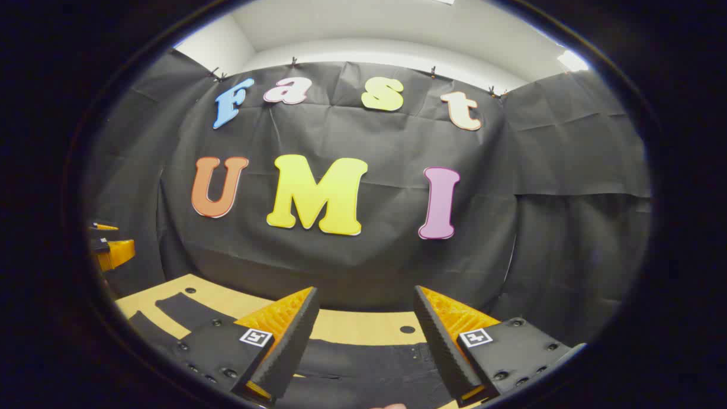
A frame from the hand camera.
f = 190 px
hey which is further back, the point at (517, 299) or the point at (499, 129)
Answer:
point at (499, 129)
